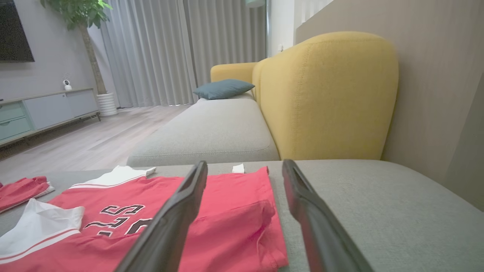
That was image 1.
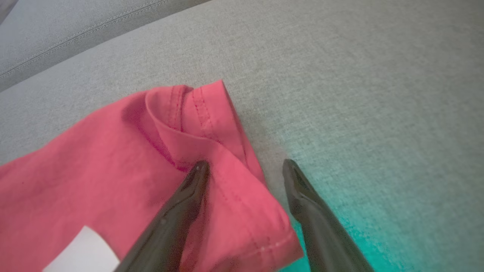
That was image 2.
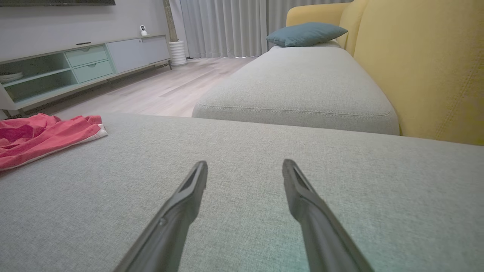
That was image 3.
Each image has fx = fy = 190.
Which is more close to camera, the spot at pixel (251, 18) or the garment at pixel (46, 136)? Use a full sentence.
Of the spot at pixel (251, 18) and the garment at pixel (46, 136), the lower depth value goes to the garment at pixel (46, 136).
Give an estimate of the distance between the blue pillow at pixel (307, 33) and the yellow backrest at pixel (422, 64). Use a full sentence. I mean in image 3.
The Euclidean distance from the blue pillow at pixel (307, 33) to the yellow backrest at pixel (422, 64) measures 1.15 m.
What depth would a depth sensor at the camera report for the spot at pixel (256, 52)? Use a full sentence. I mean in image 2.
Looking through the camera, the spot at pixel (256, 52) is about 0.15 m away.
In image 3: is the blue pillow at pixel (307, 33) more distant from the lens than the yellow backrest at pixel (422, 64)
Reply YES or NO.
YES
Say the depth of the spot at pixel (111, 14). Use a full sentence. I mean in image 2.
Seen from the camera, the spot at pixel (111, 14) lies at a depth of 0.33 m.
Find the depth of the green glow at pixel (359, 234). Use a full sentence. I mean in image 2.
Seen from the camera, the green glow at pixel (359, 234) lies at a depth of 0.08 m.
